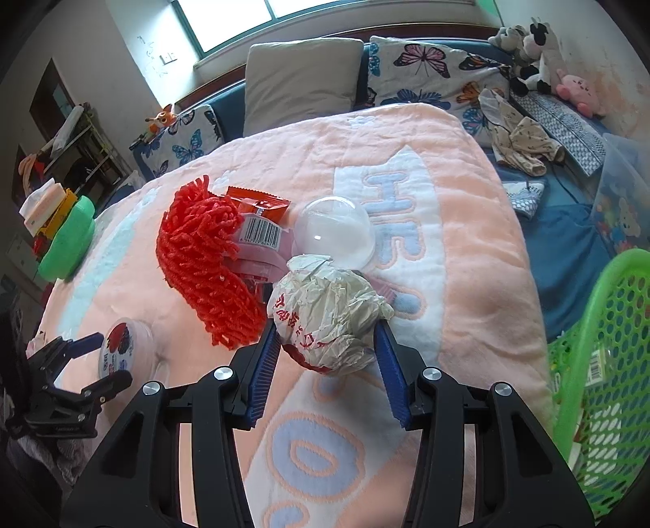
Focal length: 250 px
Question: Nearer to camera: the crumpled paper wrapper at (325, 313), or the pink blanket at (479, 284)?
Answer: crumpled paper wrapper

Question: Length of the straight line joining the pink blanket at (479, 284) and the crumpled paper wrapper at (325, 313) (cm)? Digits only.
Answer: 10.3

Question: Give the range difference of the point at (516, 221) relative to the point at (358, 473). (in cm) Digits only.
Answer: 6.7

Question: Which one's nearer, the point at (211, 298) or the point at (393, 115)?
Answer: point at (211, 298)

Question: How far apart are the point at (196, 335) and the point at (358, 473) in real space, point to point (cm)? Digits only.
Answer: 15.8

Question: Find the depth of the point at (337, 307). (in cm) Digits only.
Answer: 10.3

